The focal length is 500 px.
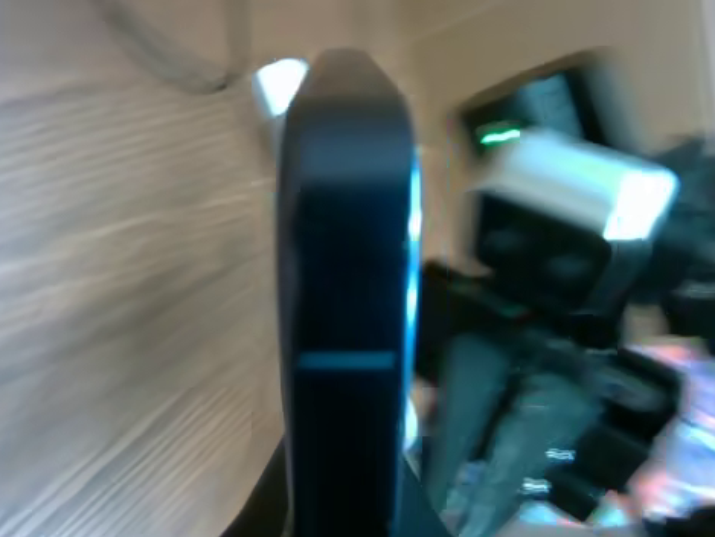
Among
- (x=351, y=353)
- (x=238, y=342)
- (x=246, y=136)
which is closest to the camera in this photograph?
(x=351, y=353)

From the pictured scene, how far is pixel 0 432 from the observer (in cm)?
33.3

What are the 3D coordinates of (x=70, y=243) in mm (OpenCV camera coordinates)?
(-224, -20, 383)

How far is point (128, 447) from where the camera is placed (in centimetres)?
40.2

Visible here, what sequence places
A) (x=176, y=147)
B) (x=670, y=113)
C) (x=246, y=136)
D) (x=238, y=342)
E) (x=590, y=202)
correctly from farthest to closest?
(x=670, y=113)
(x=246, y=136)
(x=238, y=342)
(x=176, y=147)
(x=590, y=202)

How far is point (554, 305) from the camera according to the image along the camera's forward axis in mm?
157

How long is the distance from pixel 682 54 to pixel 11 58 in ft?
2.58

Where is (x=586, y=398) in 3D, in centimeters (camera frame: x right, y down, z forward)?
(7.2, 4.1, 15.6)

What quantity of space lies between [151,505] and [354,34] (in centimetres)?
65.3

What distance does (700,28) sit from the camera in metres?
0.66

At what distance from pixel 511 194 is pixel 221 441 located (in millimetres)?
426

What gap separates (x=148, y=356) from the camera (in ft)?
1.39

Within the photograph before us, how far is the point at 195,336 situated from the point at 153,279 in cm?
6.8

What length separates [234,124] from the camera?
20.81 inches

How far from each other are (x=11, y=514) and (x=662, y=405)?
399 millimetres

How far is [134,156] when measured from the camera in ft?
1.42

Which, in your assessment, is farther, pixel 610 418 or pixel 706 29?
pixel 706 29

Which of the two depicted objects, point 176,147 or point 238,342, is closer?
point 176,147

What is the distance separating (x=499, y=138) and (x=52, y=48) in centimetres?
36.6

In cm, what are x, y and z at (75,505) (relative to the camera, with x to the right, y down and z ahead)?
(-21.3, 17.9, 36.6)

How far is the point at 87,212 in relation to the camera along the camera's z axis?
39.5 centimetres

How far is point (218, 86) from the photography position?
0.52m

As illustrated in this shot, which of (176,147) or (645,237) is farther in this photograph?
(176,147)
